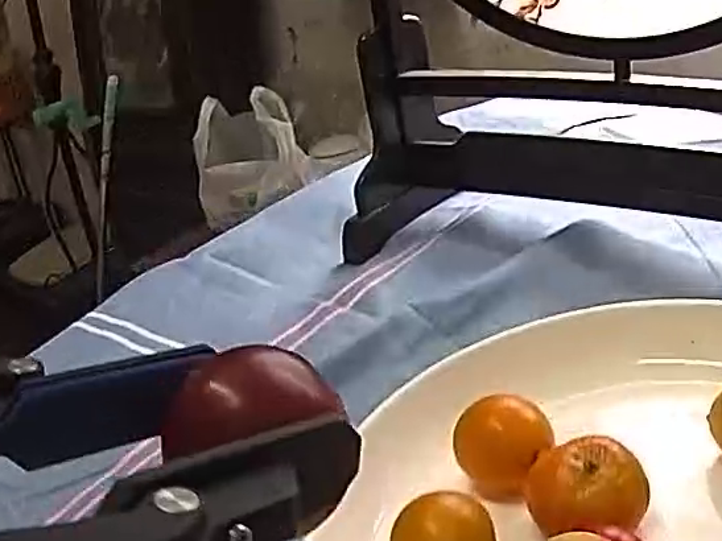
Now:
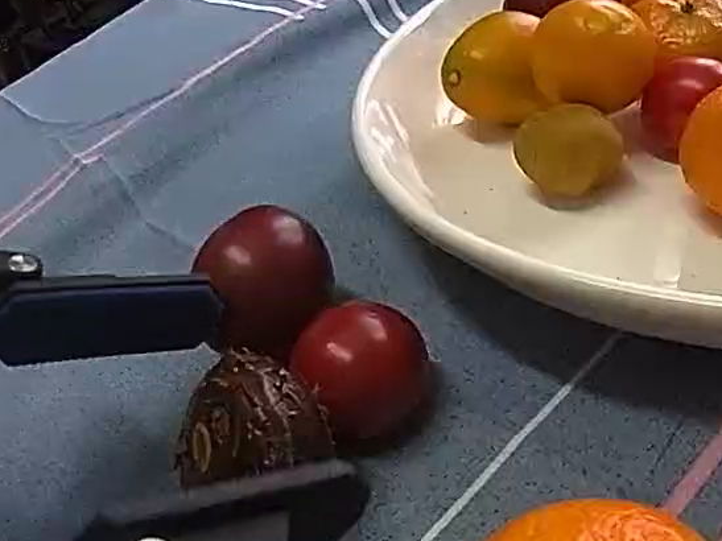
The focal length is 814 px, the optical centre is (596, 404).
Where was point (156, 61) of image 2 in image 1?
hidden
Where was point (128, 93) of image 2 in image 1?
hidden
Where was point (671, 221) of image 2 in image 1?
out of view
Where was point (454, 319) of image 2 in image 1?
out of view
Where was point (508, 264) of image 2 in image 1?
out of view
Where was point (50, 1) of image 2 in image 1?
out of view
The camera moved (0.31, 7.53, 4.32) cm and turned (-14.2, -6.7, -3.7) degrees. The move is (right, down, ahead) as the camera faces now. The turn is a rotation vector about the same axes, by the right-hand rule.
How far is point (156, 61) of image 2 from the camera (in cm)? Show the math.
Match in image 1: hidden, so can't triangulate
Estimated depth: about 35.3 cm
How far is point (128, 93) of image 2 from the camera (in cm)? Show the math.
Match in image 1: hidden, so can't triangulate
Estimated depth: about 33.3 cm
